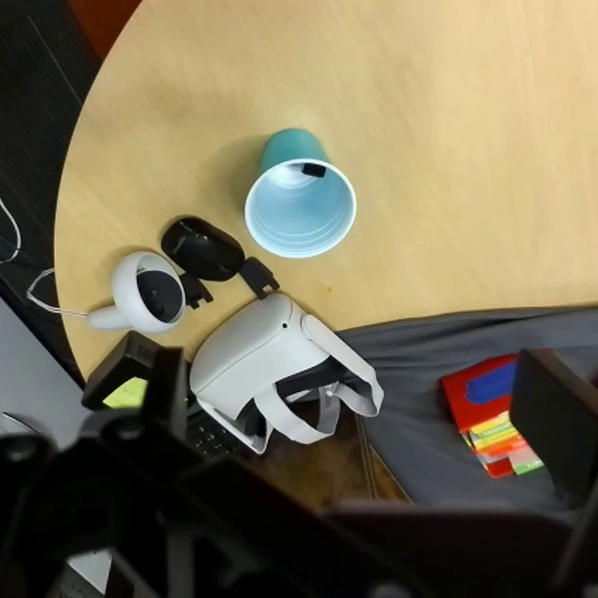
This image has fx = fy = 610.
Let me know the length of the black mouse at pixel (x=203, y=250). (in centimeters) Round it. Answer in a sentence. It comes to about 9 cm.
